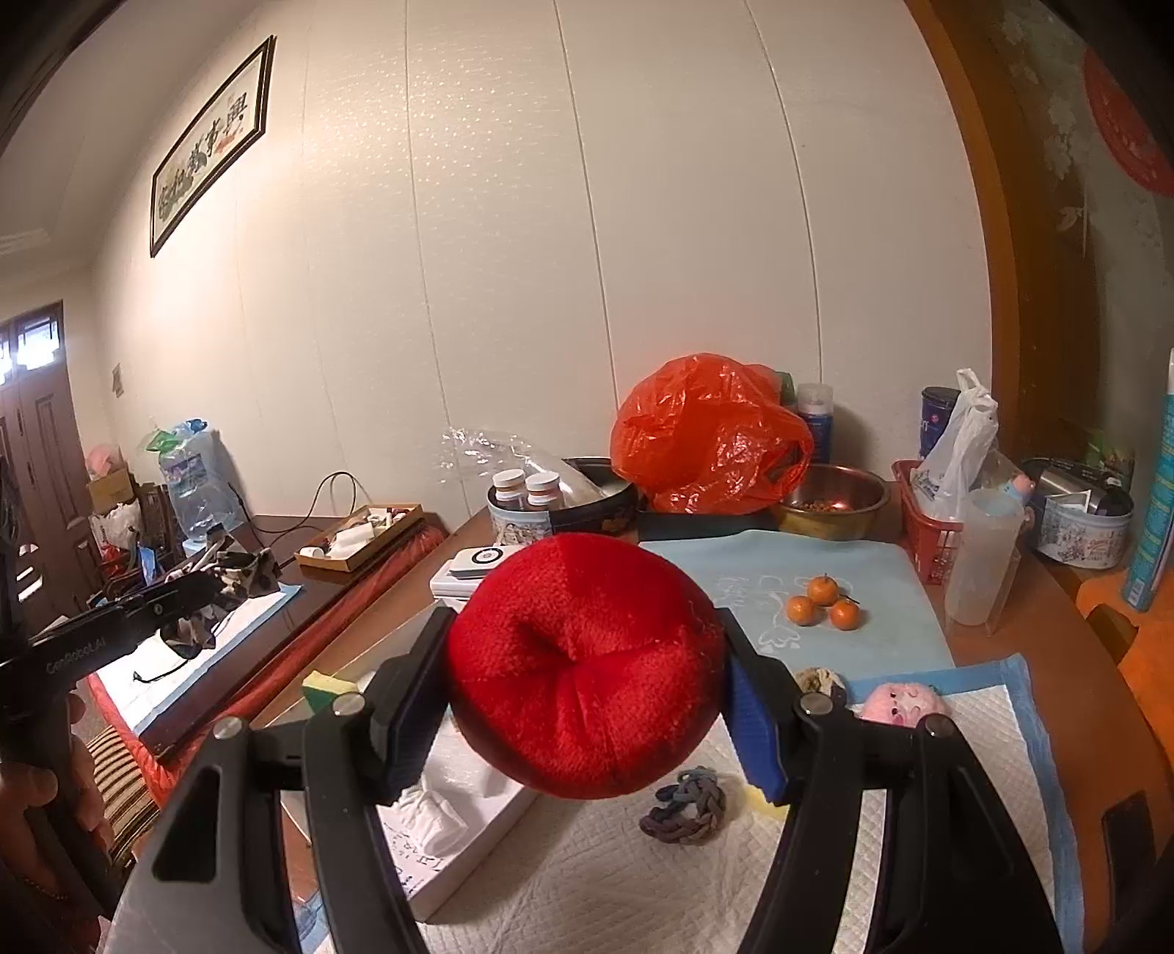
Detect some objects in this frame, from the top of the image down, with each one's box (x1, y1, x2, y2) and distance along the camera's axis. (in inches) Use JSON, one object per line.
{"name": "red plastic bag", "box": [610, 354, 814, 514], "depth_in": 23.8}
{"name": "red plastic basket", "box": [892, 460, 963, 584], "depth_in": 16.8}
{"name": "metal bowl", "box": [776, 464, 890, 540], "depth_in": 25.0}
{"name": "white box", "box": [430, 561, 481, 601], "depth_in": 22.2}
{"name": "pink plush toy", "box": [859, 683, 948, 727], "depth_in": 10.5}
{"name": "braided rope toy", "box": [639, 767, 726, 845], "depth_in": 9.8}

